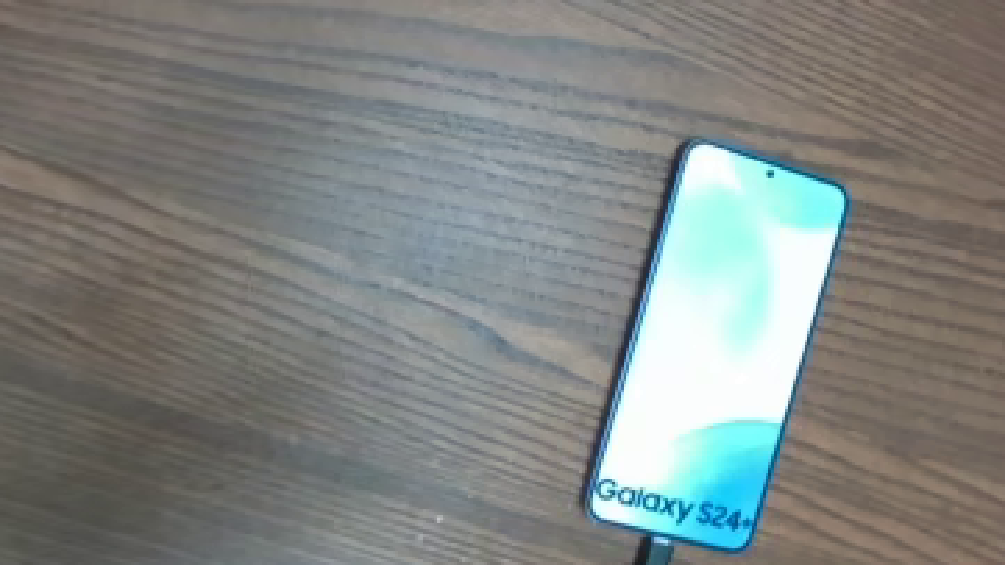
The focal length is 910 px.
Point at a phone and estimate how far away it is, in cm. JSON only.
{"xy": [753, 215], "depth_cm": 36.1}
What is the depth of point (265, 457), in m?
0.34
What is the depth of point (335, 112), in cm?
33.6
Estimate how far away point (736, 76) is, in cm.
36.4
